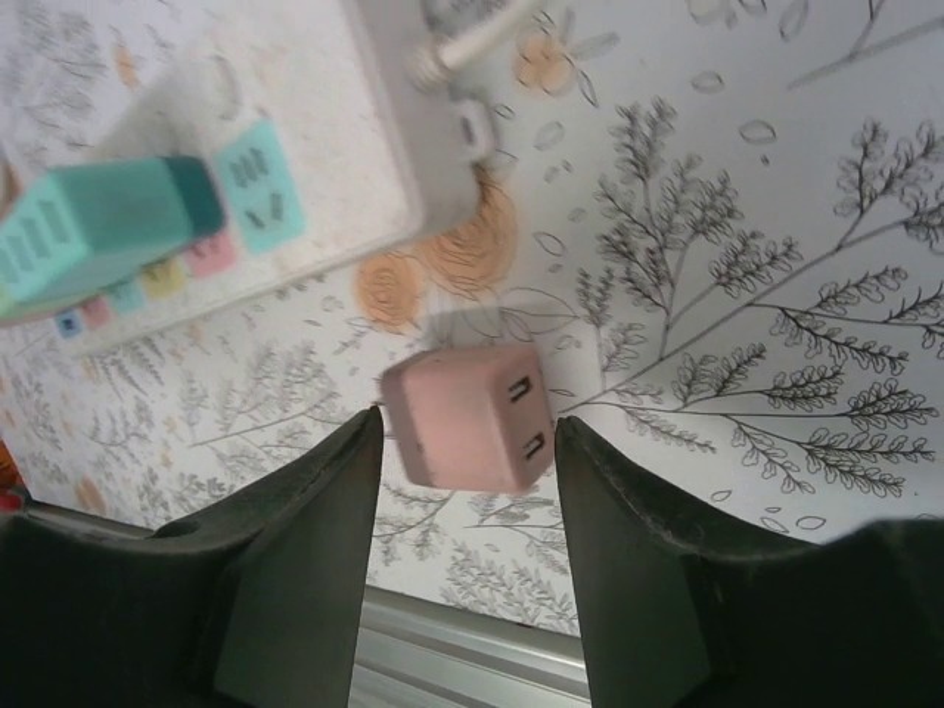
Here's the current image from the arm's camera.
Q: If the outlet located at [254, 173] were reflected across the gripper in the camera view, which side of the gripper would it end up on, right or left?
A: right
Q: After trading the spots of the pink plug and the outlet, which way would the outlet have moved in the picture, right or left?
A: right
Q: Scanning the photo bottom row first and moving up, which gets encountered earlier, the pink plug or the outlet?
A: the pink plug
